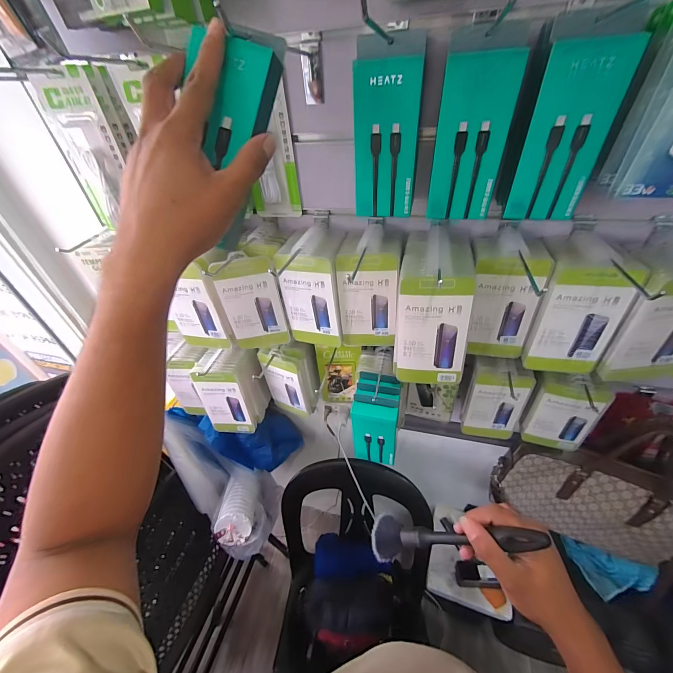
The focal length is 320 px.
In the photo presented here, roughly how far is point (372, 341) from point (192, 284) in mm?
311

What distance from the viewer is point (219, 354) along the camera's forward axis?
588 mm

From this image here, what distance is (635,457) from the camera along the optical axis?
64.0cm

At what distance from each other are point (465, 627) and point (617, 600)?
0.554m

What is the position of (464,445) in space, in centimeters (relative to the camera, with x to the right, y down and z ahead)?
(37.8, 32.0, 93.0)

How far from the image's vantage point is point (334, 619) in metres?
0.714

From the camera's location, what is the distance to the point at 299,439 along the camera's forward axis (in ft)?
3.293

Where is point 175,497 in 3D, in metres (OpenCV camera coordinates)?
(-0.547, 0.546, 1.071)

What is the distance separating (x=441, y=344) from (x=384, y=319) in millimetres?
108

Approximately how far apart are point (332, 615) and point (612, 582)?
687mm

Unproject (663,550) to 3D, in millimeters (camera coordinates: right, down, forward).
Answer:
(673, 440, 649)

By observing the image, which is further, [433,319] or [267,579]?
[267,579]

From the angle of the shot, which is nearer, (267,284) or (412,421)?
(267,284)

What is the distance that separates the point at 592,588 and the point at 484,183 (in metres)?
1.006

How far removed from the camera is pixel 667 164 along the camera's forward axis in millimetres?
287

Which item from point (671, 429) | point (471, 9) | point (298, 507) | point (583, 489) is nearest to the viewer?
point (471, 9)

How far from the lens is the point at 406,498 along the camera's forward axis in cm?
77.3

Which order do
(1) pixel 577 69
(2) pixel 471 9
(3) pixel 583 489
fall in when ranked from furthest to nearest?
(3) pixel 583 489, (2) pixel 471 9, (1) pixel 577 69

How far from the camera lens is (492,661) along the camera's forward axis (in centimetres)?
100.4

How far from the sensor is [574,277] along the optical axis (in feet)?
1.255

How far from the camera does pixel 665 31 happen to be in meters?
0.272

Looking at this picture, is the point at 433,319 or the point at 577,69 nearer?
the point at 577,69

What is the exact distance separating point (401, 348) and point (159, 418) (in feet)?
0.980
